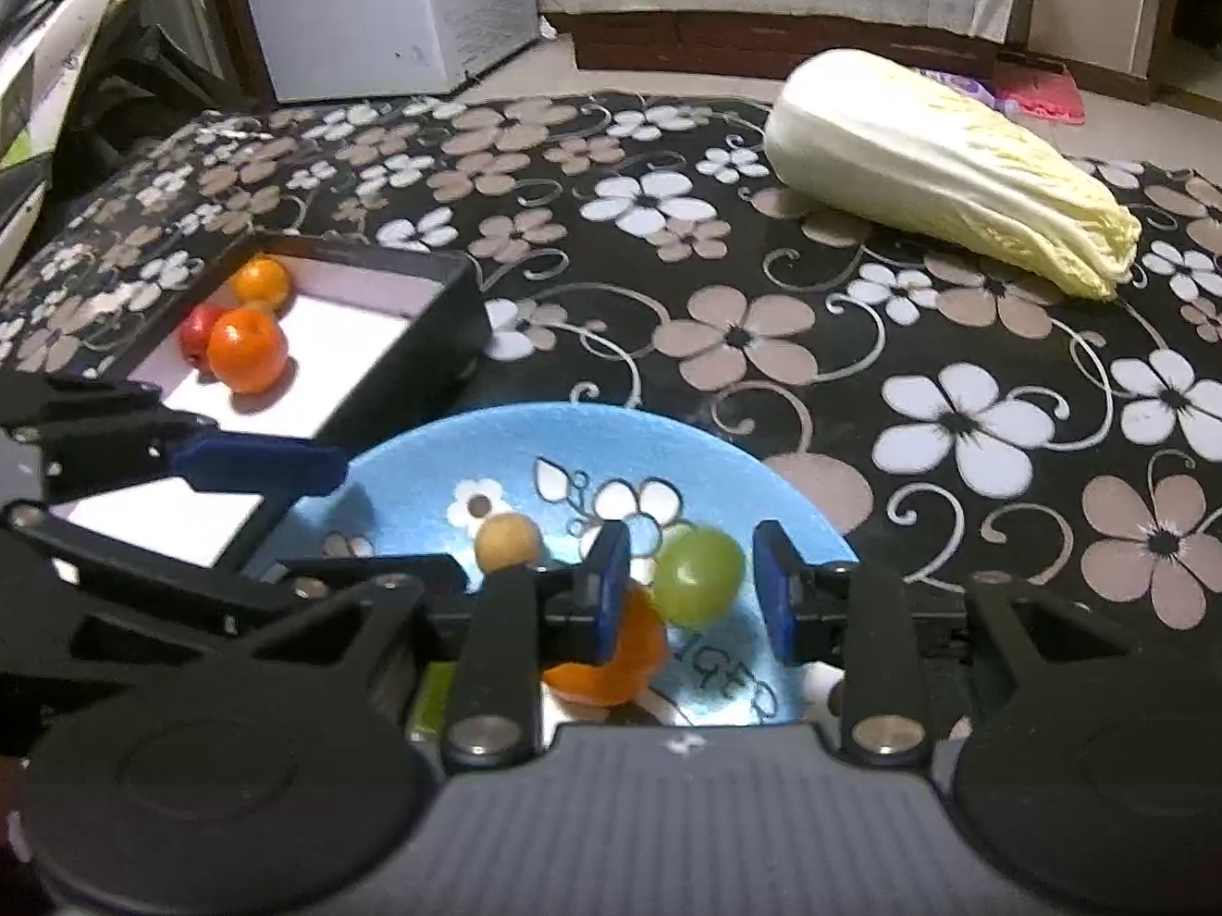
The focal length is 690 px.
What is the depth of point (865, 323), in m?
0.303
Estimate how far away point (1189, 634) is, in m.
0.178
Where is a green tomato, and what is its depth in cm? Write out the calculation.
Position in the image: (701, 566)
Edges: (685, 626), (709, 528)
Apparent span = √((709 - 685)² + (626 - 528)²) = 101 px
True span ≈ 2.2 cm
Distance = focal length · true span / apparent span = 690 · 2.2 / 101 = 15.0 cm
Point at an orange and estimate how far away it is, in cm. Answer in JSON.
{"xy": [249, 345], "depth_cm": 27.0}
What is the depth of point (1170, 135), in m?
1.497
